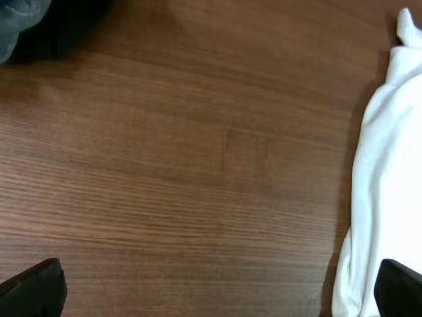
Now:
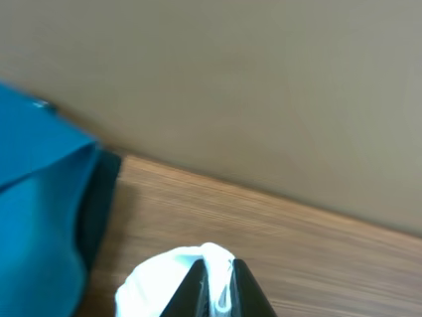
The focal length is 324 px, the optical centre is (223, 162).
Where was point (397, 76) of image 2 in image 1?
out of view
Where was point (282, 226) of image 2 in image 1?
out of view
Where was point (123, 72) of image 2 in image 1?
out of view
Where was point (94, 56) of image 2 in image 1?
out of view
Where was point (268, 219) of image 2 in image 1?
out of view
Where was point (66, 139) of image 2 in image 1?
out of view
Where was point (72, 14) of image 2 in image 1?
out of view
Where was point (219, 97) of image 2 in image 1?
out of view
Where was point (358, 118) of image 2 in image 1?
out of view
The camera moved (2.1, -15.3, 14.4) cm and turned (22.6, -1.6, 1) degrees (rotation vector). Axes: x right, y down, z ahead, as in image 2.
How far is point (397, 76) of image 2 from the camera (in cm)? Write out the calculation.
Same point in image 1: out of view, so can't triangulate
Estimated depth: about 20.6 cm
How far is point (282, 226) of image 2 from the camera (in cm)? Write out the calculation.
Same point in image 1: out of view, so can't triangulate
Estimated depth: about 29.4 cm
